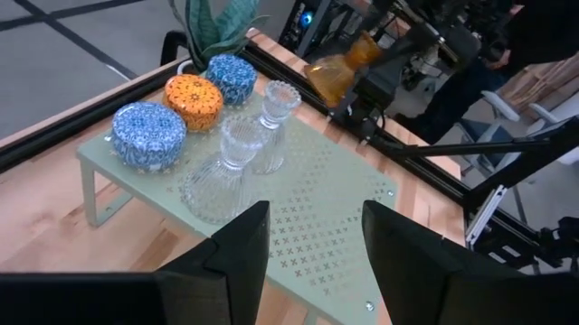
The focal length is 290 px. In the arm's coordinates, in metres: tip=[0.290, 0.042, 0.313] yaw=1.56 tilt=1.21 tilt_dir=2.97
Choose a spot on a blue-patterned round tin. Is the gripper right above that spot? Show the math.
Blue-patterned round tin: at (149, 131)
Spot straight below the gripper: below the picture
Offset right in the picture: about -0.102 m
Offset up in the picture: about 0.144 m
Picture right, in the arm's axes = (cos(yaw), sin(yaw)) = (cos(1.56), sin(1.56)) = (0.011, 1.000)
Picture up, in the arm's axes = (-sin(yaw), cos(yaw)) = (-1.000, 0.011)
Move = offset right * picture right + offset up * picture up = -0.102 * (0.011, 1.000) + 0.144 * (-1.000, 0.011) = (-0.145, -0.100) m
New position = tip + move = (0.290, 0.042) + (-0.145, -0.100) = (0.145, -0.058) m
Distance to move = sqrt((-0.145)^2 + (-0.100)^2) = 0.176 m
Lined up (within 0.02 m)? 0.176 >= 0.02, so no
